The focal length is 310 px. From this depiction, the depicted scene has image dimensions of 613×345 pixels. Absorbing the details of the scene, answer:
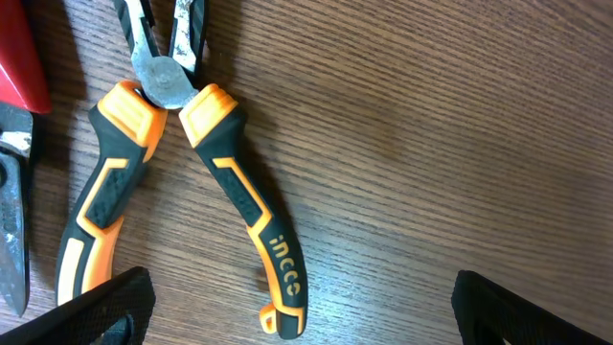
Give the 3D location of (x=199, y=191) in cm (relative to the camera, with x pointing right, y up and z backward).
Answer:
(-4.1, -0.8, -12.4)

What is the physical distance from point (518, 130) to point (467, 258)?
0.062 meters

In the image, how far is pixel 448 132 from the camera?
12.8 centimetres

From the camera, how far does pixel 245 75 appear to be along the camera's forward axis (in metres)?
0.114

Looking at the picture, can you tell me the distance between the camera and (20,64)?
94 mm

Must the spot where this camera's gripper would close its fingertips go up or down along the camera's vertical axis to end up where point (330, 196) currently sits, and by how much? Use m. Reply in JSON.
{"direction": "up", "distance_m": 0.024}

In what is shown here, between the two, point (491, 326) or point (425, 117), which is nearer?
point (491, 326)

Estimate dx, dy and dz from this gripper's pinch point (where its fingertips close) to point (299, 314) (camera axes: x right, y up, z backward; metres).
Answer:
(-0.001, -0.020, -0.024)

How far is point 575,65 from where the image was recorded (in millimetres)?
126

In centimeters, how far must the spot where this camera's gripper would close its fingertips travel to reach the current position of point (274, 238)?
2.1

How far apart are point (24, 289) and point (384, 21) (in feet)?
0.566

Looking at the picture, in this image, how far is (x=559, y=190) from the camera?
0.142 meters

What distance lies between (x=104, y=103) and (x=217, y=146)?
37 millimetres

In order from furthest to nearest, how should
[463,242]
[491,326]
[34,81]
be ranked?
[463,242] → [34,81] → [491,326]

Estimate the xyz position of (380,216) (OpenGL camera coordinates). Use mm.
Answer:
(34, -19, -136)

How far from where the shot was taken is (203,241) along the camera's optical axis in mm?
130

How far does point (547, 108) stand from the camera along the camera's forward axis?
0.130m

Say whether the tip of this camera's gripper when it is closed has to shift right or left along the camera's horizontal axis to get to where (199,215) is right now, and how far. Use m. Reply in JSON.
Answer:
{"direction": "left", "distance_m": 0.042}

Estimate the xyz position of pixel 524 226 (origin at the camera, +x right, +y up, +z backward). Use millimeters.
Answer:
(104, -26, -145)

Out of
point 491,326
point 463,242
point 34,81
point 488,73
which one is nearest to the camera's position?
point 491,326

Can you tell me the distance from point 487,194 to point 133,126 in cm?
14.3

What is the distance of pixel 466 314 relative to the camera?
8.7cm

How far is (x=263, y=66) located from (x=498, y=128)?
3.94 inches

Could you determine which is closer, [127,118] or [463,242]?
[127,118]

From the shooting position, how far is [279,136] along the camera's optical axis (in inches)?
4.77

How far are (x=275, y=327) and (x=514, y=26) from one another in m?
0.152

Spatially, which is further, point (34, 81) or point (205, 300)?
point (205, 300)
